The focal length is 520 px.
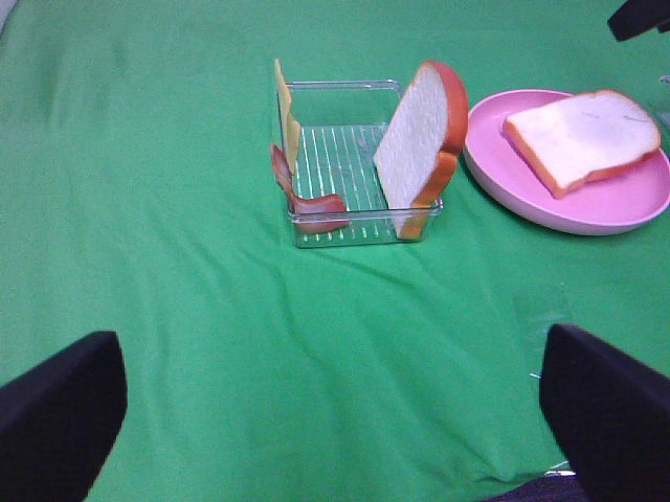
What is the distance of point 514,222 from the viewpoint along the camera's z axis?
1.643ft

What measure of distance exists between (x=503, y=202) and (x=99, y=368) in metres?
0.451

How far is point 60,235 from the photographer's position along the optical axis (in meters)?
0.453

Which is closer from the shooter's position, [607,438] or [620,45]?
[607,438]

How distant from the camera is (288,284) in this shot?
0.435 m

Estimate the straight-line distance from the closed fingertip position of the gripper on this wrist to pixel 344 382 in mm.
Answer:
275

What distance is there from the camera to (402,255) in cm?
46.4

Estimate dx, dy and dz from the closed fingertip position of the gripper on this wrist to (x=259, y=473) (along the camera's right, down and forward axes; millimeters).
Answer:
(-48, 128, 218)

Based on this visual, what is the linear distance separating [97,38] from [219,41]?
150mm

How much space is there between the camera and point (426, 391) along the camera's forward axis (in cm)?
38.2

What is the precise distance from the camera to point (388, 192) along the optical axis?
19.38 inches

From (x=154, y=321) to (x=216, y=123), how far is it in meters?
0.248

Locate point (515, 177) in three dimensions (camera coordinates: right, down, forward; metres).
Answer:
(0.189, -0.053, 0.536)

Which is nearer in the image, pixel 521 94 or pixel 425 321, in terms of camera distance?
pixel 425 321

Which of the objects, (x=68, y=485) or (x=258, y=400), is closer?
(x=68, y=485)

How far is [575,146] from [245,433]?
41.9 cm

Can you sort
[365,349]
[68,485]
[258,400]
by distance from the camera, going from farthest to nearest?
1. [365,349]
2. [258,400]
3. [68,485]

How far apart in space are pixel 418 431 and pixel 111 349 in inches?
11.63

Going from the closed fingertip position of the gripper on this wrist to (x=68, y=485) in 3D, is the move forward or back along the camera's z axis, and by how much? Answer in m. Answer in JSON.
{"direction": "back", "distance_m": 0.024}

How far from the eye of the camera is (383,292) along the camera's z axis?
1.434 ft

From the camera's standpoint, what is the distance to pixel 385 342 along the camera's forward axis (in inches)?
16.00

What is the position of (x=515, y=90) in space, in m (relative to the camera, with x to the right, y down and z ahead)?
(0.228, -0.172, 0.649)

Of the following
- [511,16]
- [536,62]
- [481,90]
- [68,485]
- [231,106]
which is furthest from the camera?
[511,16]

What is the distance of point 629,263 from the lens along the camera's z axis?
47.7 centimetres

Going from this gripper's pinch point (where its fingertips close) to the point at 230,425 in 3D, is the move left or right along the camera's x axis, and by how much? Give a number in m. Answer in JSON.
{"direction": "left", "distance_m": 0.070}

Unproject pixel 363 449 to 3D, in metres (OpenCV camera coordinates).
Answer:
(0.021, 0.150, 0.353)

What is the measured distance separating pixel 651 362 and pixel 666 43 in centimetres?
55.7
